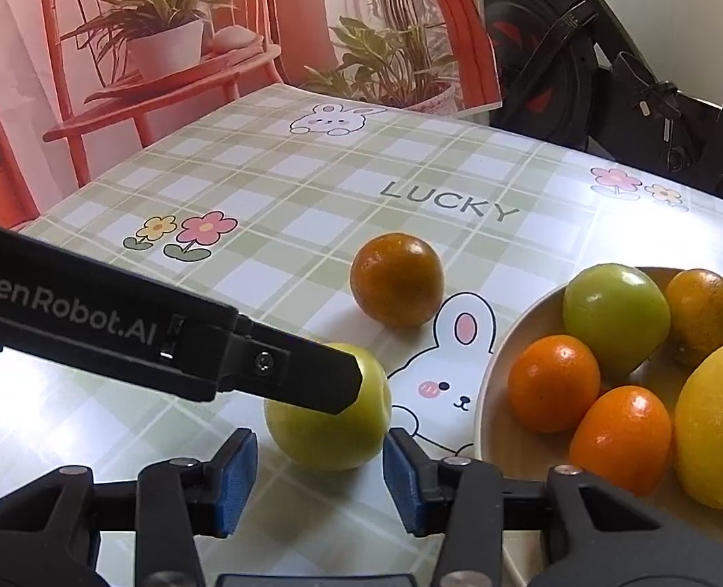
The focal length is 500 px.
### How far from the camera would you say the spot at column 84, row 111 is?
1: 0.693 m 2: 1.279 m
1: 0.693 m

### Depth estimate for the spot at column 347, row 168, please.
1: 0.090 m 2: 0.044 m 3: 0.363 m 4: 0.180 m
3: 0.363 m

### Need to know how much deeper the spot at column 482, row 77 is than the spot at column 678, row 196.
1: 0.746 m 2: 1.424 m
1: 0.746 m

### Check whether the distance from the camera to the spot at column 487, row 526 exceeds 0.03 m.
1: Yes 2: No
1: Yes

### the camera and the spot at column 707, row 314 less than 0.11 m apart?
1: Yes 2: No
2: No

